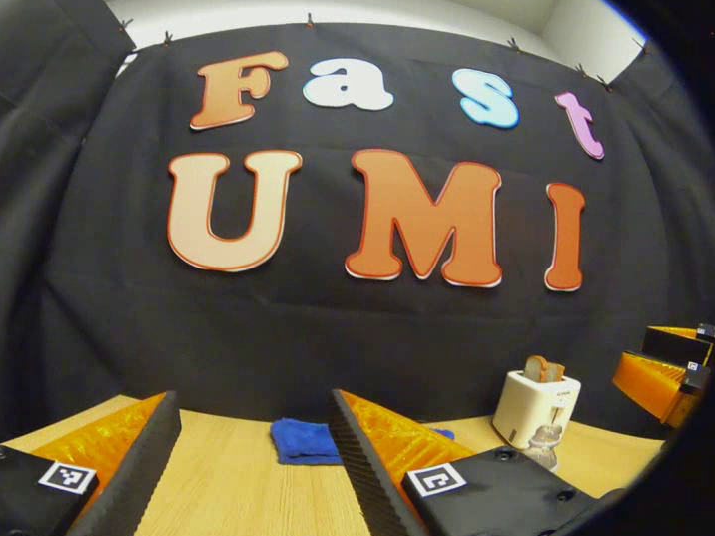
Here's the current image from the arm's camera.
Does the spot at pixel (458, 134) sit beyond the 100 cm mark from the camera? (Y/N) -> N.
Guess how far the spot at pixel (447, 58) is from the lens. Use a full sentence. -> In camera coordinates, the spot at pixel (447, 58) has a depth of 82.3 cm.
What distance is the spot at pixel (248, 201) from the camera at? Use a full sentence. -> The camera is separated from the spot at pixel (248, 201) by 69.6 cm.
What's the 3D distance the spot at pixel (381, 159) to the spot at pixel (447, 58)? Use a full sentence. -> The spot at pixel (381, 159) and the spot at pixel (447, 58) are 56.4 cm apart.
